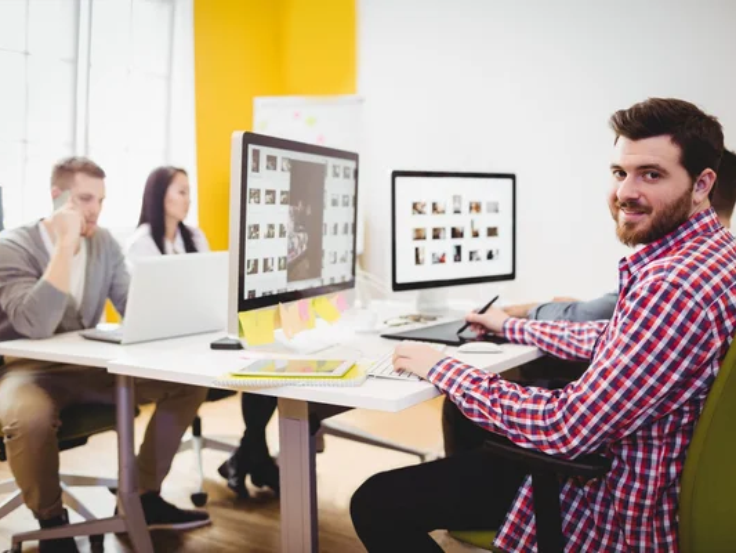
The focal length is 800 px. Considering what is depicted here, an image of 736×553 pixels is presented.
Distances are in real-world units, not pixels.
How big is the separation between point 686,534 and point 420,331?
3.62 feet

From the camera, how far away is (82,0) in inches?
168

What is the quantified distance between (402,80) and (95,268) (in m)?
2.82

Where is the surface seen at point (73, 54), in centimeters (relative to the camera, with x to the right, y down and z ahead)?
(-158, -119, 430)

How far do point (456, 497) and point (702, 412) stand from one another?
18.6 inches

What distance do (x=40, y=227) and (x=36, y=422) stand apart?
2.17 ft

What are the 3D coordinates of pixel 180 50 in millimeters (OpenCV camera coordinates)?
(-1136, -1366, 4829)

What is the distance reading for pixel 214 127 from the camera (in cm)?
503

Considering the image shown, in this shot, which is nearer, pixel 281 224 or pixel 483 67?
pixel 281 224

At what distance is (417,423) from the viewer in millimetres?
3987

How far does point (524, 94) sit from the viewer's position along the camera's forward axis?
4.56 meters

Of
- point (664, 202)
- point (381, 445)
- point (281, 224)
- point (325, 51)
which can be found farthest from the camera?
point (325, 51)

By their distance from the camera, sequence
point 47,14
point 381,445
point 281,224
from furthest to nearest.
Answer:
point 47,14, point 381,445, point 281,224

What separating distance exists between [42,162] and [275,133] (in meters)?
1.46

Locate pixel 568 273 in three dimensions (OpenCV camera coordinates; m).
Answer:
(1.13, -0.02, 4.50)

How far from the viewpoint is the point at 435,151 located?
489 centimetres

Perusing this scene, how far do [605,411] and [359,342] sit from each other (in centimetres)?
97

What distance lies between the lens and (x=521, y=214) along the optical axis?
4631 millimetres

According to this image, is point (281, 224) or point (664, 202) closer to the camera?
point (664, 202)

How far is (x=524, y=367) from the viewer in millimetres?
2447

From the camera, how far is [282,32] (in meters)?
5.46

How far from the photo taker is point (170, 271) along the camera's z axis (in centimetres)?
214

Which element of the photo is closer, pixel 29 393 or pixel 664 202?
pixel 664 202
